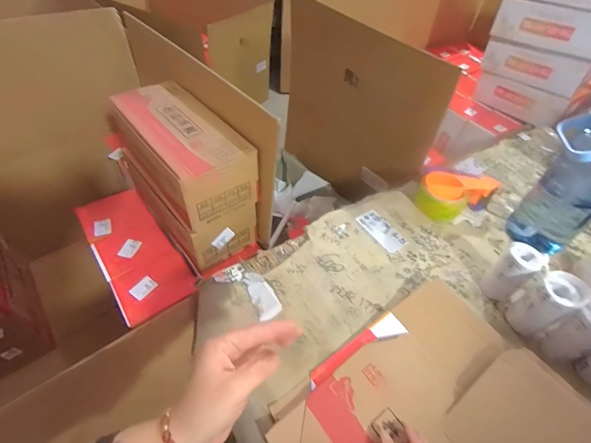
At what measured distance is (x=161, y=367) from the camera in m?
0.56

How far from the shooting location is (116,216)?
2.323ft

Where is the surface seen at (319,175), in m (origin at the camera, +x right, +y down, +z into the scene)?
(0.084, -0.158, 1.172)

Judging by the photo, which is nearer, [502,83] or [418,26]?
[502,83]

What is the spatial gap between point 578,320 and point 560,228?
22.0cm

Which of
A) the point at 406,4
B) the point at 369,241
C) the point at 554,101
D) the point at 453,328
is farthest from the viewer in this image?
the point at 406,4

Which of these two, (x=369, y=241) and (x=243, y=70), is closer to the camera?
(x=369, y=241)

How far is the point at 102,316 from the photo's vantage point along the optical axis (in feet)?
3.00

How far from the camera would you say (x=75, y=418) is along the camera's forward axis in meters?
0.49

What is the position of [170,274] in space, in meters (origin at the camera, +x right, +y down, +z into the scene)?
(-0.230, 0.097, 0.621)

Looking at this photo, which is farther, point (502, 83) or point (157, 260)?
point (502, 83)

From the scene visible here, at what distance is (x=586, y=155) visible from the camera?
51.5 centimetres

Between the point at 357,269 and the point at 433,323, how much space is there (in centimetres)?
14.5

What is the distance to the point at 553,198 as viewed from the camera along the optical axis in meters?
0.62

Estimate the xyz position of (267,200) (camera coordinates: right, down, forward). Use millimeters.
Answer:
(-51, -39, 615)

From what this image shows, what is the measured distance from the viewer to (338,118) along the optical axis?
1.03 meters

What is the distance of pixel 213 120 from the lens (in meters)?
0.66

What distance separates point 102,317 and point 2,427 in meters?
0.49

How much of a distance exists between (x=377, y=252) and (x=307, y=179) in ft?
1.90

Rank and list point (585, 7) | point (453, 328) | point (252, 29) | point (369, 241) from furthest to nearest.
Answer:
point (252, 29) → point (585, 7) → point (369, 241) → point (453, 328)

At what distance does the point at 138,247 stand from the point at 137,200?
5.26 inches

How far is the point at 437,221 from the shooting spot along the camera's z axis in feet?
2.28

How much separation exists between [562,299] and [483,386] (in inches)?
6.45
